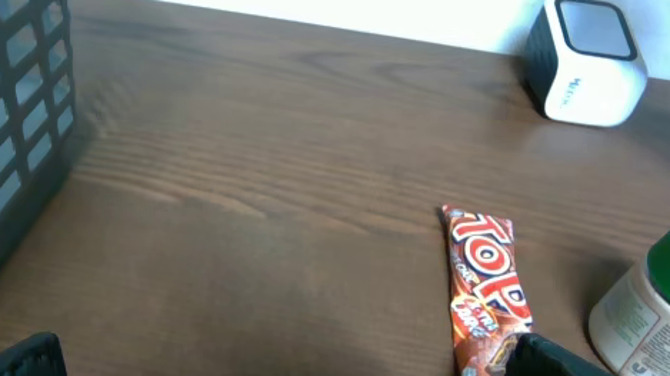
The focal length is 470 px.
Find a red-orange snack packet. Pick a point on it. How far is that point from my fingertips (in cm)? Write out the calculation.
Where the fingertips would meet: at (277, 359), depth ≈ 9.5 cm
Red-orange snack packet: at (489, 310), depth ≈ 26.8 cm
Forward = object depth − fingertip depth = 26.8 − 9.5 = 17.3 cm
Right of the fingertips ≈ 12.1 cm
Down from the fingertips ≈ 3.3 cm
Straight-line distance = √(forward² + right² + down²) = √(17.3² + 12.1² + 3.3²) = 21.4 cm
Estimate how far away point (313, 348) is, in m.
0.254
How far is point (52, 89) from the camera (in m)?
0.269
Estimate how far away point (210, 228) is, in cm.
31.2
